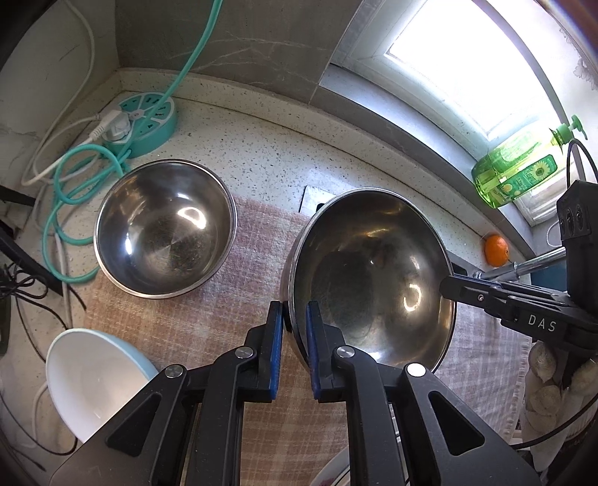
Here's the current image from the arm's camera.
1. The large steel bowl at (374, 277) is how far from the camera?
around 0.175 m
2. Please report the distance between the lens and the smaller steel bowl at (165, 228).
around 0.175 m
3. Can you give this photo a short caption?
Gripper holding a bowl over a counter
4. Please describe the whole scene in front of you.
My gripper is at the rim of a large metal bowl above a speckled counter covered with a checked cloth. A smaller metal bowl and a white bowl sit to the left, near a coiled cable and a round power strip. On the right there is a window with a green bottle by it, a small orange object and another black gripper-like device marked DAS.
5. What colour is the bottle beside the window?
Green
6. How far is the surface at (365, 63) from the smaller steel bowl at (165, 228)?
around 0.395 m
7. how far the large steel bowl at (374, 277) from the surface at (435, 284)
around 0.057 m
